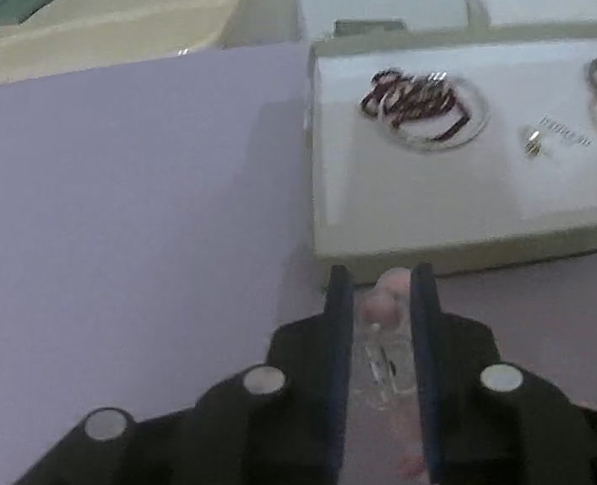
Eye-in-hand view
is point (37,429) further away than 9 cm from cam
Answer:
Yes.
